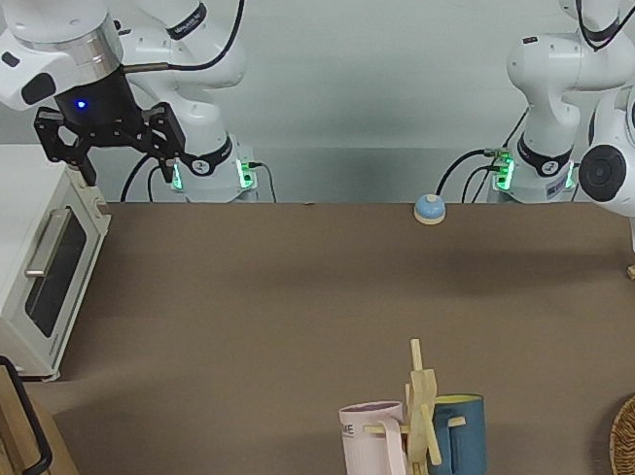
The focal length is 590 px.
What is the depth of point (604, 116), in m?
0.804
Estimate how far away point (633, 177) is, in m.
0.754
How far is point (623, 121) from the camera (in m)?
0.780
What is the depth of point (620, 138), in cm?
77.0
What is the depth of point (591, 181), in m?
0.782
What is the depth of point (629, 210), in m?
0.797
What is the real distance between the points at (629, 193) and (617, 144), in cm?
6.5
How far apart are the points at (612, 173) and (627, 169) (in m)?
0.019
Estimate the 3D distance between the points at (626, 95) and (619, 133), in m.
0.057
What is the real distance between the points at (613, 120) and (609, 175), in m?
0.082
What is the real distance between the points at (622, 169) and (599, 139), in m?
0.063
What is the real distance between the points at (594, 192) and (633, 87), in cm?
15.0
